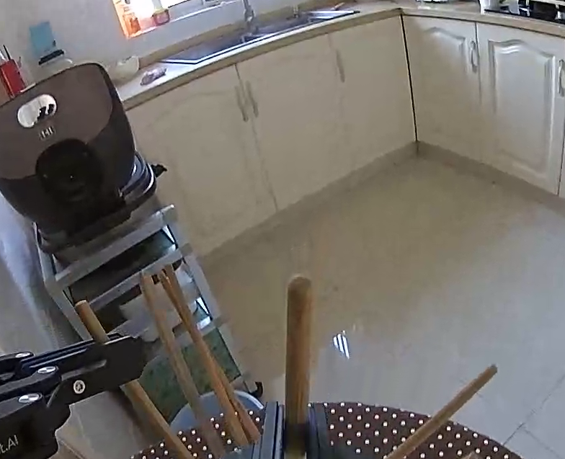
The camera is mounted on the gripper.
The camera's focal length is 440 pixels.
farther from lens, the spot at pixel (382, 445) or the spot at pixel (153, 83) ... The spot at pixel (153, 83)
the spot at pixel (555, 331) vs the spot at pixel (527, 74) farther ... The spot at pixel (527, 74)
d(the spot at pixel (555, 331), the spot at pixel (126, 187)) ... 49.2 in
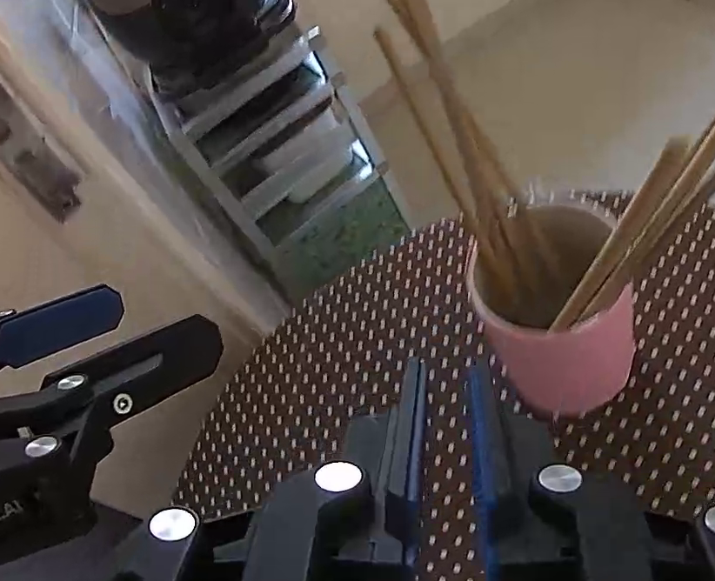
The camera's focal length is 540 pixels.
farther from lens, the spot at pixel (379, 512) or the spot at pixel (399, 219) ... The spot at pixel (399, 219)
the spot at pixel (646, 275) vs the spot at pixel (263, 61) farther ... The spot at pixel (263, 61)
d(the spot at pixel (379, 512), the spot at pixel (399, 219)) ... 43.4 in
